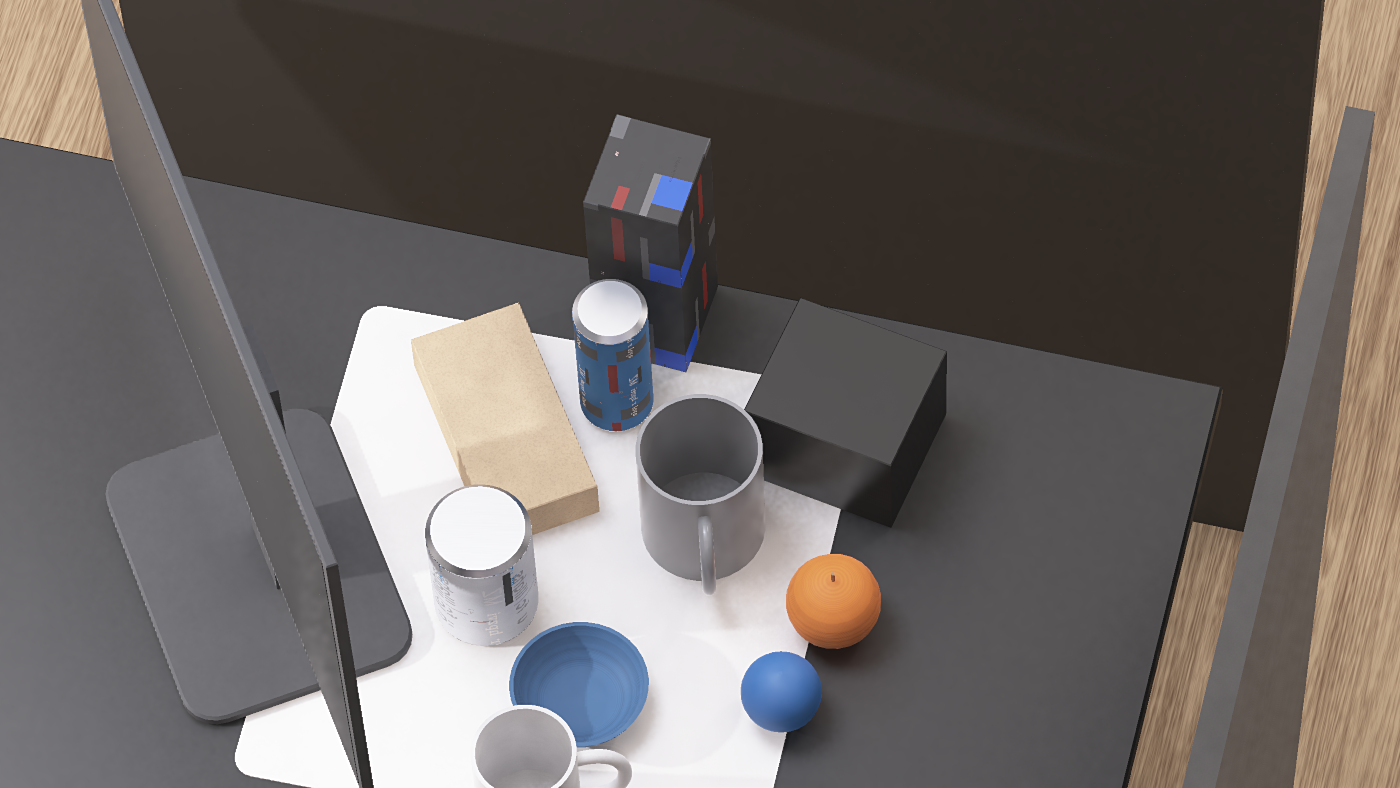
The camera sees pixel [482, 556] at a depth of 4.42 meters.
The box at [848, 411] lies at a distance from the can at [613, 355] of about 0.17 meters.
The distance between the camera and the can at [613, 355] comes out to 4.49 meters.
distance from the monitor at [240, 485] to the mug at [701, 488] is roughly 0.35 meters
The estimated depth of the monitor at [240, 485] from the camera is 4.42 meters.
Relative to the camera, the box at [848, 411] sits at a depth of 4.49 meters.
